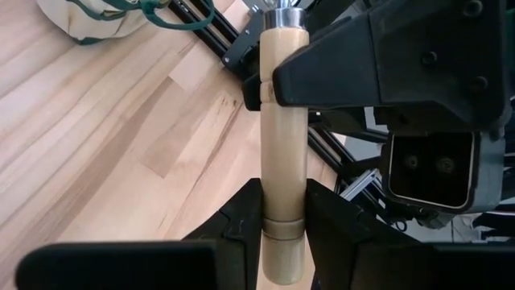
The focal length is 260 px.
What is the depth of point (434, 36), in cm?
9.4
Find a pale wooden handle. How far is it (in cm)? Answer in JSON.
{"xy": [283, 121], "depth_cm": 8.8}
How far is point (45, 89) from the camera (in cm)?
32.9
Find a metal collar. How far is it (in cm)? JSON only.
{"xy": [281, 14], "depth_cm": 8.4}
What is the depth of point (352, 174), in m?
0.67
